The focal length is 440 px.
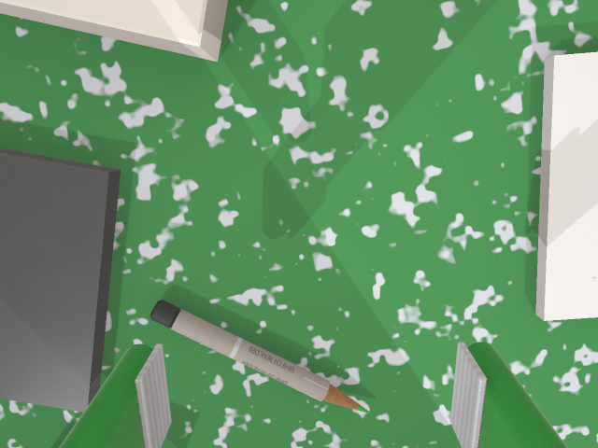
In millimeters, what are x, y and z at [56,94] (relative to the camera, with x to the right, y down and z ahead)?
(-79, -42, 143)

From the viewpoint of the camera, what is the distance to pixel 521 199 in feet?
0.49

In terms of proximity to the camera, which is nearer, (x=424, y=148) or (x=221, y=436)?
(x=424, y=148)

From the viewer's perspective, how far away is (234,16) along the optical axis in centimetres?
13.7

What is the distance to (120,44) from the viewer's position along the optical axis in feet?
0.46

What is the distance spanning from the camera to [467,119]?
14.3cm

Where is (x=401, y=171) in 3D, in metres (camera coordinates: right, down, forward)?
(0.034, -0.018, 0.147)

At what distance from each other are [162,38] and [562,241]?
138 mm

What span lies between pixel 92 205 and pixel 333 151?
7.9 centimetres

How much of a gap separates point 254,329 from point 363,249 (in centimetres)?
4.8

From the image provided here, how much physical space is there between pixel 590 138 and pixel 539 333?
0.07 meters

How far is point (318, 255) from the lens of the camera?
15.3cm

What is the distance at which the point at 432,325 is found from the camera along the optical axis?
6.21 inches

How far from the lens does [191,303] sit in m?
0.16

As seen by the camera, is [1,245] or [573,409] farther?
[573,409]

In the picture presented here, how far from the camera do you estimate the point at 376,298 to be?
0.16 m
